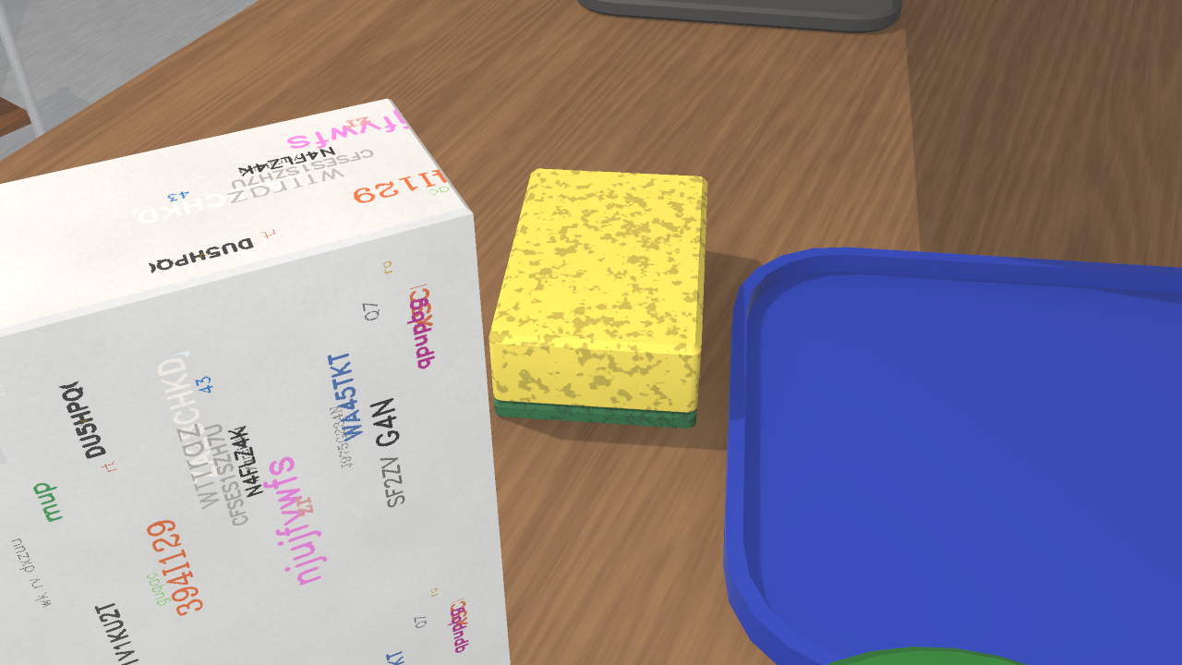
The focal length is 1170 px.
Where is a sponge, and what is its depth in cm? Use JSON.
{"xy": [603, 300], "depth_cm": 36.4}
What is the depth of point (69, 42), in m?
2.044
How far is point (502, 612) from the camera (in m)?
0.233
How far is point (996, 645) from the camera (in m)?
0.301
